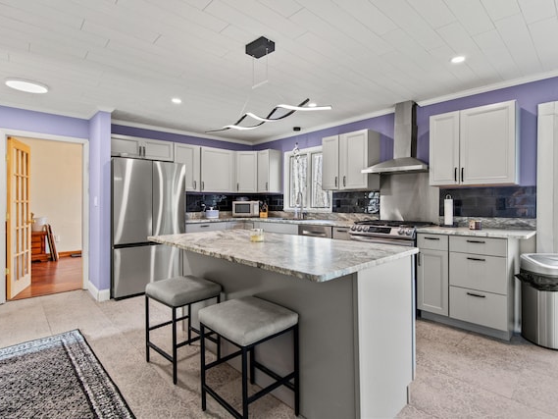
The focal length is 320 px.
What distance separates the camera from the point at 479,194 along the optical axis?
10.9ft

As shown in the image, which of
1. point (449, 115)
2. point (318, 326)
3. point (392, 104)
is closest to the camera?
point (318, 326)

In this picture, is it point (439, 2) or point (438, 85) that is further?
point (438, 85)

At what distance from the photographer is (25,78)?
123 inches

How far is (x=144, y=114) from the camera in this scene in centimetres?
439

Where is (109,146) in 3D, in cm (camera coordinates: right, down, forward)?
(-215, -80, 410)

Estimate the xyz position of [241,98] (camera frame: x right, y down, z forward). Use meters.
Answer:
(-0.43, -1.30, 3.71)

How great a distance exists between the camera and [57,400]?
6.48 feet

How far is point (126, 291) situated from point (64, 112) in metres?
2.43

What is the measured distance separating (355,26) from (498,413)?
8.50ft

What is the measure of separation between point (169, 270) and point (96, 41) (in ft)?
9.63

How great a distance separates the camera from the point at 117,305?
3.80 m

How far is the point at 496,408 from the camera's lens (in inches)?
70.1

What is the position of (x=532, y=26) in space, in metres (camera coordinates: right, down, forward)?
(1.79, -1.30, 2.16)

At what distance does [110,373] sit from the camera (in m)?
2.27

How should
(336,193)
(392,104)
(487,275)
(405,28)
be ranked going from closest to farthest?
1. (405,28)
2. (487,275)
3. (392,104)
4. (336,193)

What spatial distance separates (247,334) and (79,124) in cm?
415

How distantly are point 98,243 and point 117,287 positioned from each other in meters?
0.60

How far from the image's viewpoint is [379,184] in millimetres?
4140

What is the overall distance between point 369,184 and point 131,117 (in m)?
3.41

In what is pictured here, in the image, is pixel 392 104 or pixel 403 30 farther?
pixel 392 104

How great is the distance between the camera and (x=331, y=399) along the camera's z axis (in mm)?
1601
